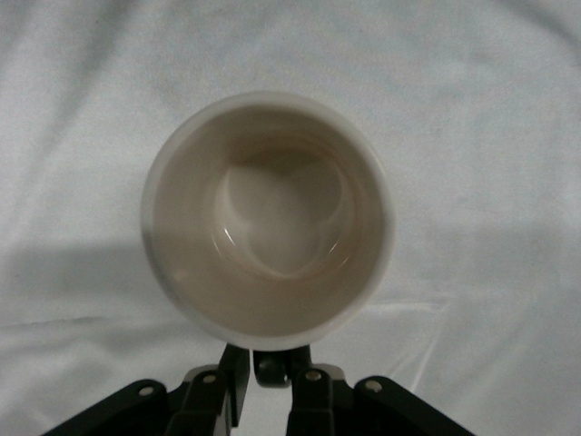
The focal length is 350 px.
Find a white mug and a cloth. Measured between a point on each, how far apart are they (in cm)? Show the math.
White mug: at (267, 209), depth ≈ 20.3 cm
Cloth: at (460, 90), depth ≈ 20.9 cm
Offset in the image plane ≈ 13.6 cm
Depth offset = 20.9 − 20.3 = 0.6 cm
Distance = √(offset in the image plane² + depth offset²) = √(13.6² + 0.6²) = 13.6 cm
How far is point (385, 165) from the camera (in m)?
0.210
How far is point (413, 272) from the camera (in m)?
0.213
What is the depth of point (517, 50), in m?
0.207
